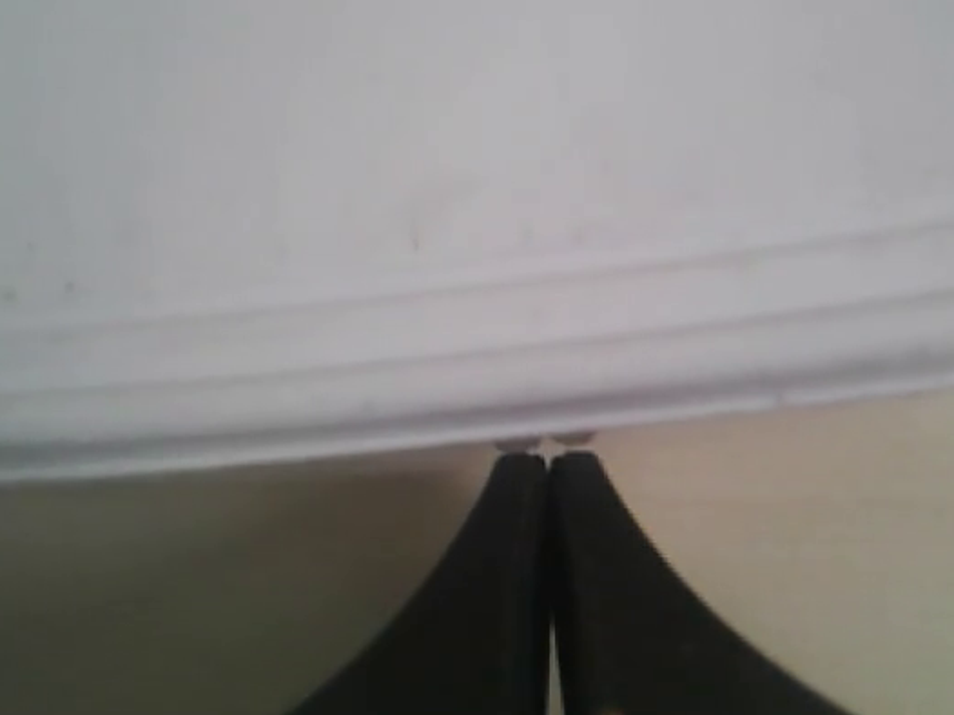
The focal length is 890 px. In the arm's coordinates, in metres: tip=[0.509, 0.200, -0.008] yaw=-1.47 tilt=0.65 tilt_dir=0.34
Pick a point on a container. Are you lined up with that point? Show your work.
Container: at (506, 144)
Where the gripper would land, going straight down: (565, 522)
Offset right in the image ~ -0.012 m
Offset up in the image ~ 0.064 m
Image right, in the arm's axes = (cos(yaw), sin(yaw)) = (cos(-1.47), sin(-1.47)) = (0.101, -0.995)
Image up, in the arm's axes = (-sin(yaw), cos(yaw)) = (0.995, 0.101)
Move = offset right * image right + offset up * image up = -0.012 * (0.101, -0.995) + 0.064 * (0.995, 0.101) = (0.062, 0.018) m
Goal = tip + move = (0.509, 0.200) + (0.062, 0.018) = (0.571, 0.218) m
Length of the move = sqrt(0.062**2 + 0.018**2) = 0.065 m
Lined up (within 0.02 m)? 0.065 >= 0.02, so no
